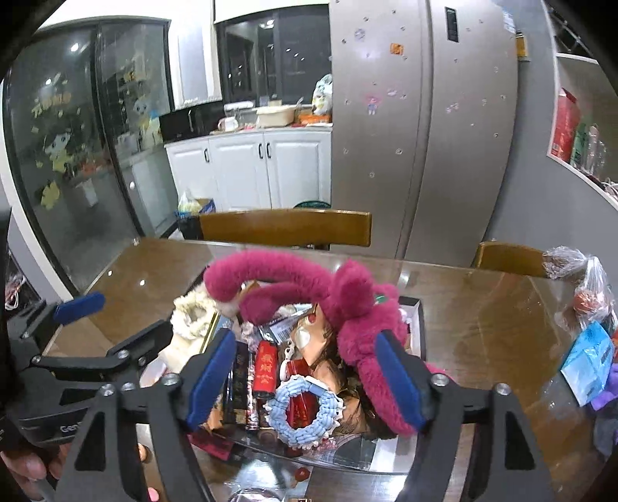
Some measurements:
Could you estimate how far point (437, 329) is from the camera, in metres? 0.286 metres.
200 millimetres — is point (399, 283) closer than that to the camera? No.
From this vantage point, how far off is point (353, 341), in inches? 6.8 inches.
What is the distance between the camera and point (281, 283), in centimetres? 25.6 centimetres.
